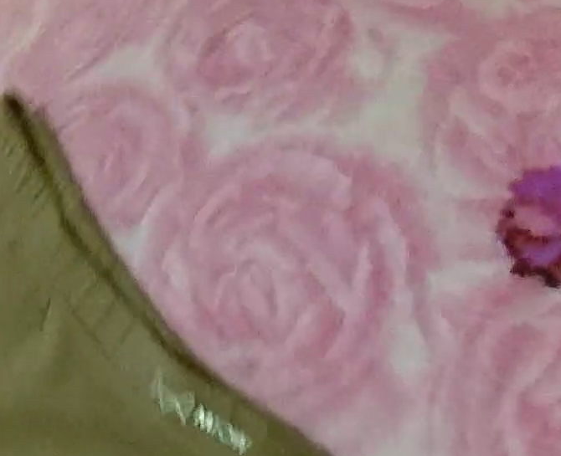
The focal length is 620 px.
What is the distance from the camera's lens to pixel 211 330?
24.5 cm

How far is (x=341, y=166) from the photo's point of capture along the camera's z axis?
254mm

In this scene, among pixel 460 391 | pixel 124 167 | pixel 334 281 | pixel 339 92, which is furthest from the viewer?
pixel 124 167

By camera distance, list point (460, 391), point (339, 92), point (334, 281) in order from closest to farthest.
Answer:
point (460, 391)
point (334, 281)
point (339, 92)

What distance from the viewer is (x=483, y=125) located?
23.5 centimetres

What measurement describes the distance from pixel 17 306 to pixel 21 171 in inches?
3.44

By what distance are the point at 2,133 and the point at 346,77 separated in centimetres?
22.5

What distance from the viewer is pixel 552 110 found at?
0.738 ft

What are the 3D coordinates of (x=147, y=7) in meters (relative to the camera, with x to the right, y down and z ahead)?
(-0.077, -0.141, 0.370)

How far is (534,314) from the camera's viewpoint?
0.195 meters

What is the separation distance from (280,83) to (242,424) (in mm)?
157

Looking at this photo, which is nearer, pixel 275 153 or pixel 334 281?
pixel 334 281

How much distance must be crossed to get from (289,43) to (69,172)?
134mm

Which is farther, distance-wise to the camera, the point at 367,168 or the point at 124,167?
the point at 124,167

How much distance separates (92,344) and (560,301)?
0.189 metres

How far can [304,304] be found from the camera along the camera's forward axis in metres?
0.233

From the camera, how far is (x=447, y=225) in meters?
0.223

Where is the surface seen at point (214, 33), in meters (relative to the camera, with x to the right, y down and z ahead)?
(-0.032, -0.106, 0.328)

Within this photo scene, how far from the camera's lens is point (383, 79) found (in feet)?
0.867

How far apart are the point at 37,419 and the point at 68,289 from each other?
63mm

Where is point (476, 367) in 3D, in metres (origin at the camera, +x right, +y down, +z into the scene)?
(0.065, 0.043, 0.196)

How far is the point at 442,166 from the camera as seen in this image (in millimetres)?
234

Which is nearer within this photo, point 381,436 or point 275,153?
point 381,436
